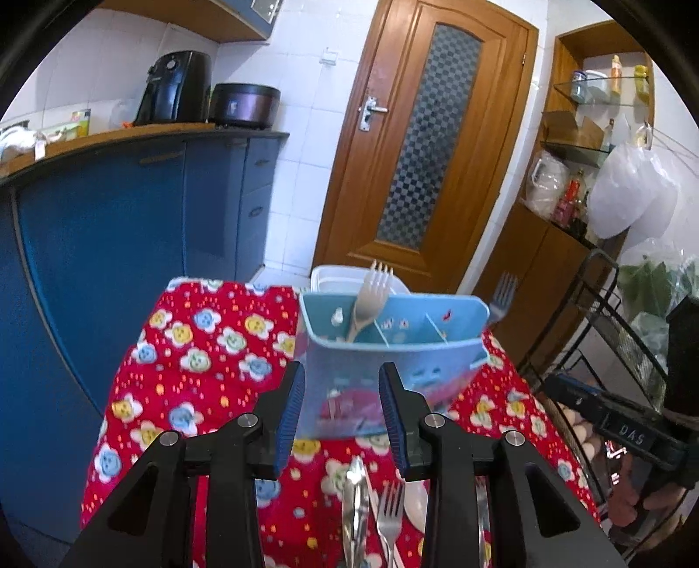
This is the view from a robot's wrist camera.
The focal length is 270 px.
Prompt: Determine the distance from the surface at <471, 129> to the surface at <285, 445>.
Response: 57.4 inches

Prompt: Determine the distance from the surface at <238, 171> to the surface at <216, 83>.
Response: 29.7 inches

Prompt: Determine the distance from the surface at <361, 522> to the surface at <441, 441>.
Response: 7.0 inches

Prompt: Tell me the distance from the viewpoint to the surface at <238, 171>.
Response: 33.5 inches

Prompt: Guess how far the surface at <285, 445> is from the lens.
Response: 2.9 inches

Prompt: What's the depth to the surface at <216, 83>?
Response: 38.1 inches

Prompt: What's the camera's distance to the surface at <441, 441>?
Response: 2.5 inches

